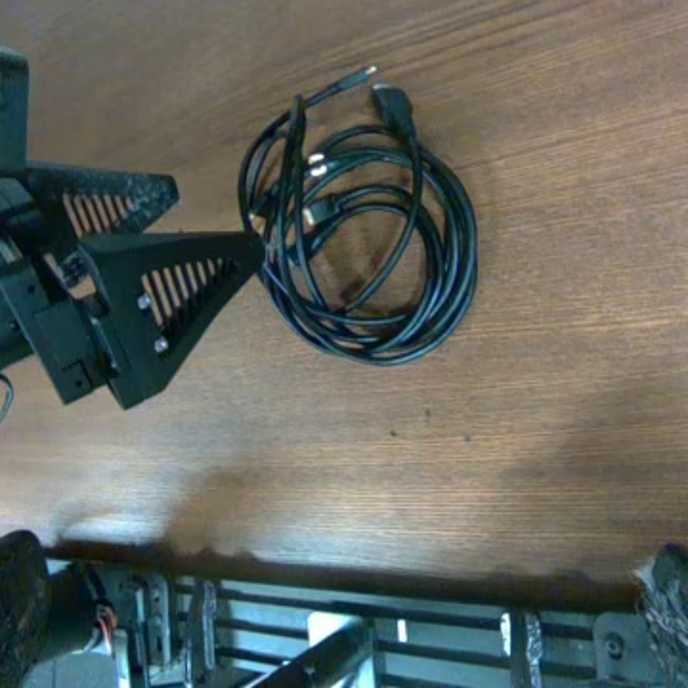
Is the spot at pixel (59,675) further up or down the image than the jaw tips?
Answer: down
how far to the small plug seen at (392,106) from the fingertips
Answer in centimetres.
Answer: roughly 34.8 centimetres
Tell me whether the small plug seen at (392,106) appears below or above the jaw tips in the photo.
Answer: above
